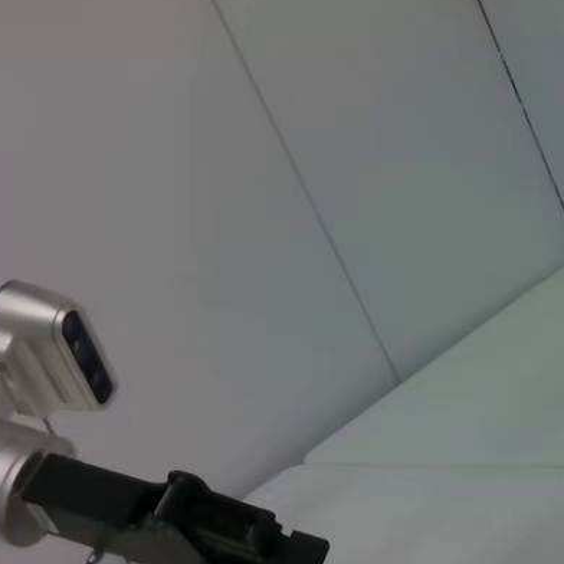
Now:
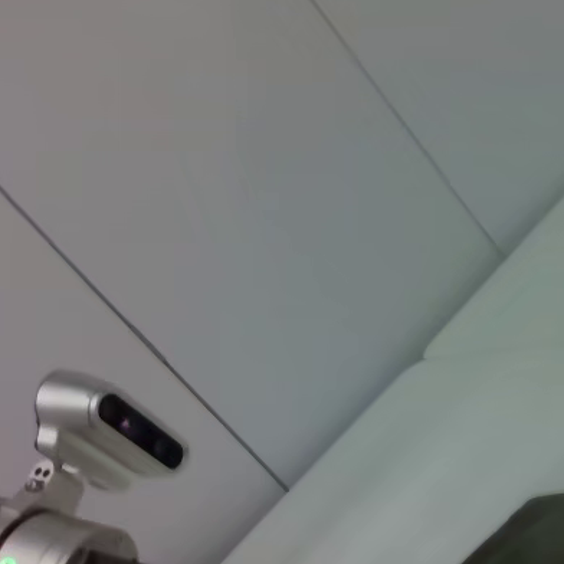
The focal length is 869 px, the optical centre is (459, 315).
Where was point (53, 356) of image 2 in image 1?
out of view
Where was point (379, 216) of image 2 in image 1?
[288, 318]
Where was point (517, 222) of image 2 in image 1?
[418, 352]
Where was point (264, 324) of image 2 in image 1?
[151, 397]
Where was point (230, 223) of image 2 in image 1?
[142, 293]
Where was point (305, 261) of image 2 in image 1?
[207, 344]
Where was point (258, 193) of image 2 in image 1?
[177, 271]
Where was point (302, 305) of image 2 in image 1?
[194, 387]
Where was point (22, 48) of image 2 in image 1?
out of view
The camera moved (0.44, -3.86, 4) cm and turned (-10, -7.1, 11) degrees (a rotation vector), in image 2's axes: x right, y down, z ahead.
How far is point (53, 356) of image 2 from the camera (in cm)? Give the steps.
Match in image 1: out of view, so can't triangulate
Depth by eye: about 80.5 cm
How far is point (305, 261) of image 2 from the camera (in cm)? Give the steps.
Match in image 1: (207, 344)
Lens distortion: small
Without the rotation = (207, 344) rotated by (10, 7.1, -11) degrees = (314, 230)
Shift in y = 230 - 261 = -31 px
Pixels from centre = 230 - 315 = -85 px
Depth = (focal length * move down - pixels from centre * move ahead) / shift = (869 * (-3.86) - (-85) * 4) / (-31) = (-3354.34 - (-340)) / (-31) = -3014.34 / (-31) = 97.2 cm
